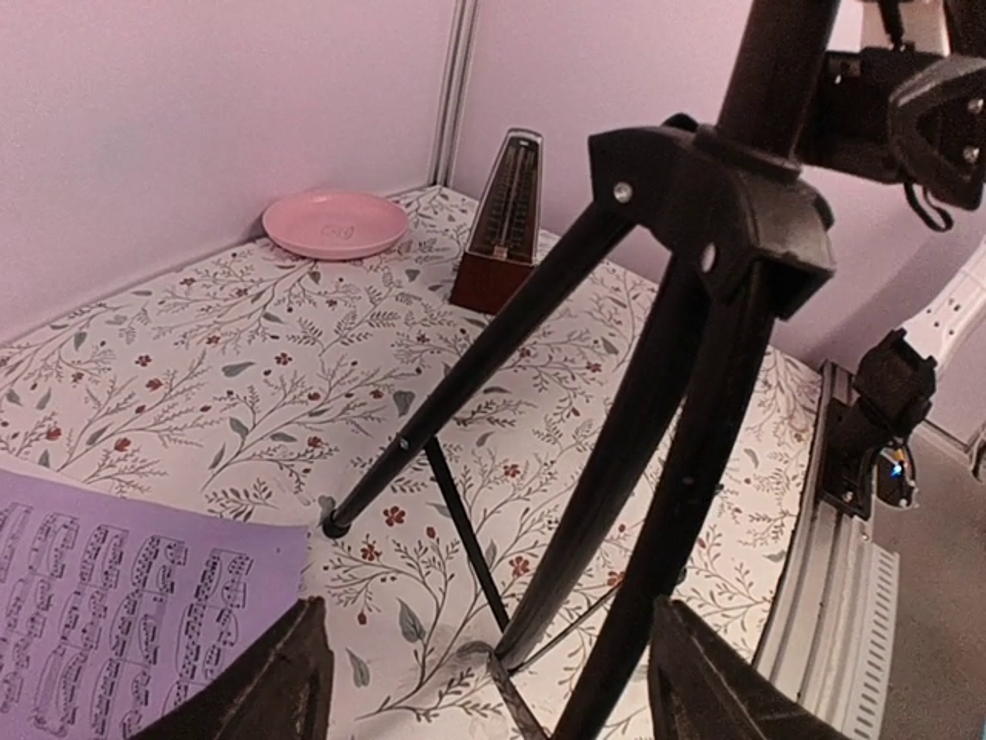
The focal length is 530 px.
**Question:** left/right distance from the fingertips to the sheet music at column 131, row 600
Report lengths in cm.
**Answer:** For the sheet music at column 131, row 600: 23.1 cm left.

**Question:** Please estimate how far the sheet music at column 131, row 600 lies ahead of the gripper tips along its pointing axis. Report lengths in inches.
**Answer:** Around 4.2 in forward.

